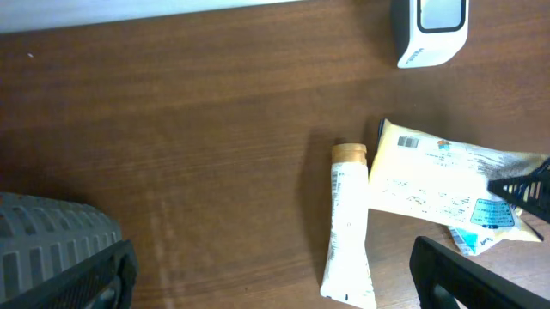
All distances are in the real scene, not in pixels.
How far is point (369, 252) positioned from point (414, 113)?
22.9cm

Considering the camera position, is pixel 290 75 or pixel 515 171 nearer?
pixel 515 171

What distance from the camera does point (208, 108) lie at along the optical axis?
42.2 cm

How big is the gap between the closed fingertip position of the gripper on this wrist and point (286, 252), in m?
0.32

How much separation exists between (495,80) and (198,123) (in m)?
0.49

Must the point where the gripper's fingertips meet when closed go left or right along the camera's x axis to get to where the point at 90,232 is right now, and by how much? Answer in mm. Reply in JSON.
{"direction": "left", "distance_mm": 203}

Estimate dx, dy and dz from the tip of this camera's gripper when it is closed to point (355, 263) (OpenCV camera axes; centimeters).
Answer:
(10.2, 10.6, 26.2)

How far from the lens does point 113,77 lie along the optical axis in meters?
0.42

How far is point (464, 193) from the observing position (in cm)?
35.3

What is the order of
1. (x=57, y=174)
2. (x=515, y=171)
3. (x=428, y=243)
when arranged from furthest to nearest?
(x=57, y=174)
(x=515, y=171)
(x=428, y=243)

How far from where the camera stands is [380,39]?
1.508 ft

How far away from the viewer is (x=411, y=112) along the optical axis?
444mm

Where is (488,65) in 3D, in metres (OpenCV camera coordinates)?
(0.359, -0.152, 0.467)

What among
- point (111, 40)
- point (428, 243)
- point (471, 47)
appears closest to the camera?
point (428, 243)

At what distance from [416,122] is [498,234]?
189 mm

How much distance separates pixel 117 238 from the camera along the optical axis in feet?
1.21

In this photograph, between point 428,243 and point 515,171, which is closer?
point 428,243

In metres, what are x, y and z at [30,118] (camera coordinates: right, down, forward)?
(-0.358, -0.054, 0.401)

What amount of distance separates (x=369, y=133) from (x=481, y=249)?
0.733 ft

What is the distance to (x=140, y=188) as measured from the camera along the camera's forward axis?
39.7 centimetres

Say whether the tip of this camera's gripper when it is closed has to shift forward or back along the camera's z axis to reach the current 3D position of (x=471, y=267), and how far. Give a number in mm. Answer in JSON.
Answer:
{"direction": "back", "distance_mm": 24}

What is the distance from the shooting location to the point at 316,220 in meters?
0.41

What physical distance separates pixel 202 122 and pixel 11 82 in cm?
28.5

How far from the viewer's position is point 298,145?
424mm

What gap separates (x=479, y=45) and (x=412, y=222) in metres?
0.33

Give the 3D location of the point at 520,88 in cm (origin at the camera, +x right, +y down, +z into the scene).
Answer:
(41.0, -11.2, 46.4)

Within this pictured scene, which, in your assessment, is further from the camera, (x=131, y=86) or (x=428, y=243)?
(x=131, y=86)
